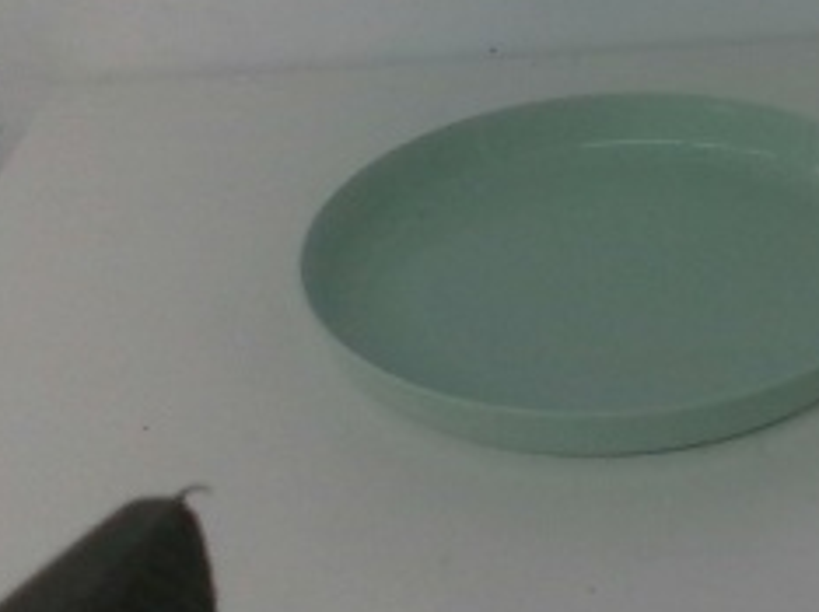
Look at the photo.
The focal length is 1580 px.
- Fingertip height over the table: 0.169 m.
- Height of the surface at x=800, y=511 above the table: 0.000 m.
